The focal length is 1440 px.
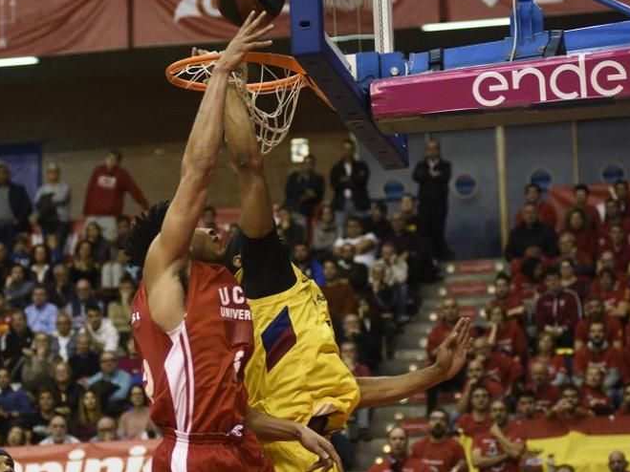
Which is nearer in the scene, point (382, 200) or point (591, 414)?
point (591, 414)

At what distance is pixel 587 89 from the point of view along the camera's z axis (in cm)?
662

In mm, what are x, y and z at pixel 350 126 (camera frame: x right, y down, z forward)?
(173, -536, 7046)

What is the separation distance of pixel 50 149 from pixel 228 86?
17.7m

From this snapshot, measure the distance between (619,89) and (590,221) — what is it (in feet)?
35.3

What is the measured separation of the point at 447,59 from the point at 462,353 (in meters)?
1.70

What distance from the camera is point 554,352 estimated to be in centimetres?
1503

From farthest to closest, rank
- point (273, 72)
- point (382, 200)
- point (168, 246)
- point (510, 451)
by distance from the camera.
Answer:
point (382, 200) → point (510, 451) → point (273, 72) → point (168, 246)

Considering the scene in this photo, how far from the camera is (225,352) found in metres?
5.29

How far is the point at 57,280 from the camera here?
18.0 meters

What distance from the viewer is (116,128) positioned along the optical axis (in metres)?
23.1

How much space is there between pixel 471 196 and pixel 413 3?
4677 millimetres

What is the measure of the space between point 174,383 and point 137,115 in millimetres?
18155

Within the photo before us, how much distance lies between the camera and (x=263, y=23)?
5.53 m

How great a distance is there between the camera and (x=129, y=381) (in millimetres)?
15683

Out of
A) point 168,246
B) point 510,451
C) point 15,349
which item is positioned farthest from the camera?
point 15,349

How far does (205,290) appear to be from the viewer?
5295mm

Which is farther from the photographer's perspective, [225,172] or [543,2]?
[225,172]

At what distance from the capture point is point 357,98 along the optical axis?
6754 millimetres

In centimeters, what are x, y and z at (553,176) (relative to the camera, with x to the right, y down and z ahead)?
(362, -91, 2178)

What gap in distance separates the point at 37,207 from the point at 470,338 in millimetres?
14647

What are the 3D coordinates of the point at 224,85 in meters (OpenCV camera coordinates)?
(-0.33, -0.55, 5.24)
